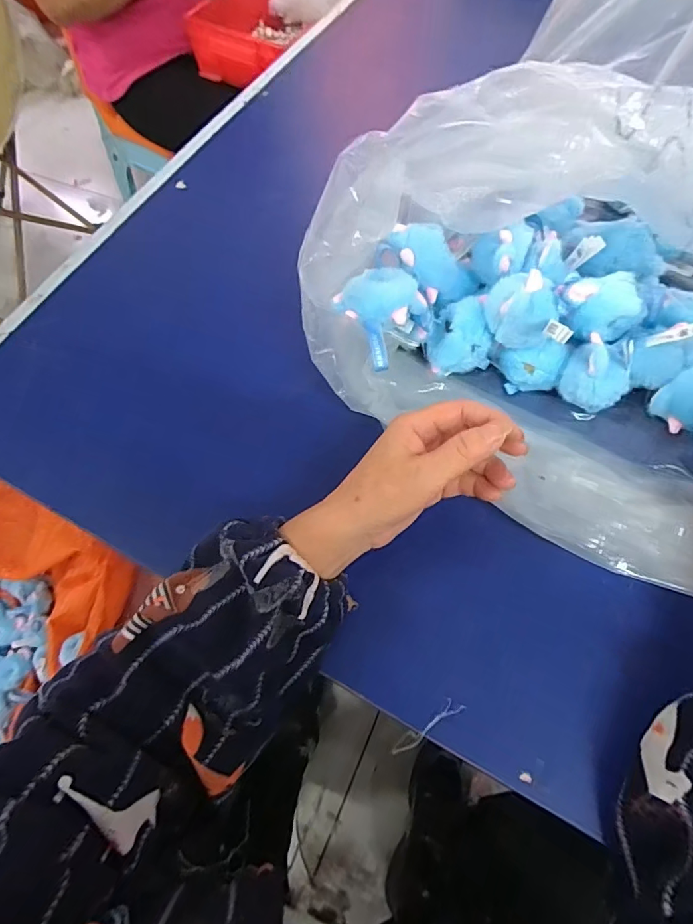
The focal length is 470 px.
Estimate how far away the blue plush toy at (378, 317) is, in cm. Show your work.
Opposite edges: (340, 291), (388, 368)
Actual size ≈ 7.2 cm
Apparent size = sqrt((388 - 340)^2 + (368 - 291)^2) = 91 px
Distance from the camera = focal length * actual size / apparent size = 470 * 7.2 / 91 = 37.2 cm
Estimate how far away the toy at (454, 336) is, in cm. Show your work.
Opposite edges: (465, 297), (465, 374)
Actual size ≈ 6.5 cm
Apparent size = 374 - 297 = 77 px
Distance from the camera = focal length * actual size / apparent size = 470 * 6.5 / 77 = 39.7 cm
